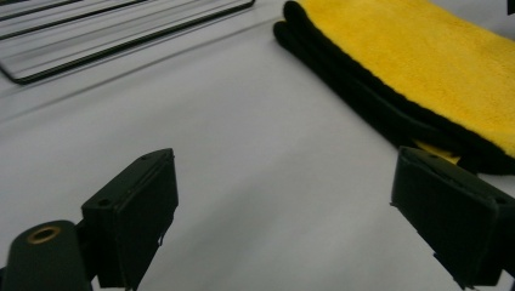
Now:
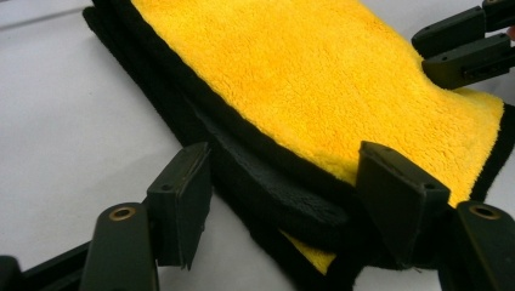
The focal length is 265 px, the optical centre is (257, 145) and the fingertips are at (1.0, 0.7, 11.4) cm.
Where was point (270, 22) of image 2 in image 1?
[385, 26]
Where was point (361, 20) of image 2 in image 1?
[444, 22]
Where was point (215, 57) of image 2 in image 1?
[359, 48]
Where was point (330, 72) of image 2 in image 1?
[432, 56]
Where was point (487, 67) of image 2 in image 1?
out of view
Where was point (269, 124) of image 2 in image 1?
[401, 87]
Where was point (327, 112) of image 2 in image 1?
[436, 80]
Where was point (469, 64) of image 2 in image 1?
out of view
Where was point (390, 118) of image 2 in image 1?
[479, 85]
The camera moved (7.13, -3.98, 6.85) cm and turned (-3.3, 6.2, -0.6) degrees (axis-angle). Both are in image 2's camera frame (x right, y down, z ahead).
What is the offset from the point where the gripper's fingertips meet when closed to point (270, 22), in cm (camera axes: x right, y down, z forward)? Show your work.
Same point in image 1: (385, 26)
Lens distortion: small
Without the rotation = (385, 26) rotated by (3.3, -6.2, 0.6) degrees = (355, 14)
Parallax in x = 355 - 270 = 85 px
Pixels from centre = 355 - 257 = 98 px
Depth = (focal length × move right - pixels from centre × move ahead) / parallax = (265 × 7.13 - 98 × 6.85) / 85 = (1889.45 - 671.3) / 85 = 1218.15 / 85 = 14.3 cm
Right of the camera = (x - centre x) × depth / focal length = (270 - 257) × 14.3 / 265 = 0.7 cm
Down from the camera = (y - centre y) × depth / focal length = (22 - 145) × 14.3 / 265 = -6.6 cm
Offset = (right, down, depth) - fingertips = (0.7, -6.6, 14.3) - (1.0, 0.7, 11.4) = (-0.3, -7.3, 2.9) cm
Would the fingertips close on that exact spot? no
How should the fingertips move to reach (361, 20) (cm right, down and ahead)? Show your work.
Same point in image 1: (444, 22)
Lens distortion: small
Without the rotation = (444, 22) rotated by (3.3, -6.2, 0.6) degrees = (410, 14)
Parallax in x = 410 - 361 = 49 px
Pixels from centre = 410 - 257 = 153 px
Depth = (focal length × move right - pixels from centre × move ahead) / parallax = (265 × 7.13 - 153 × 6.85) / 49 = (1889.45 - 1048.05) / 49 = 841.4 / 49 = 17.2 cm
Right of the camera = (x - centre x) × depth / focal length = (361 - 257) × 17.2 / 265 = 6.8 cm
Down from the camera = (y - centre y) × depth / focal length = (20 - 145) × 17.2 / 265 = -8.1 cm
Offset = (right, down, depth) - fingertips = (6.8, -8.1, 17.2) - (1.0, 0.7, 11.4) = (5.8, -8.8, 5.8) cm
Would the fingertips close on that exact spot? no
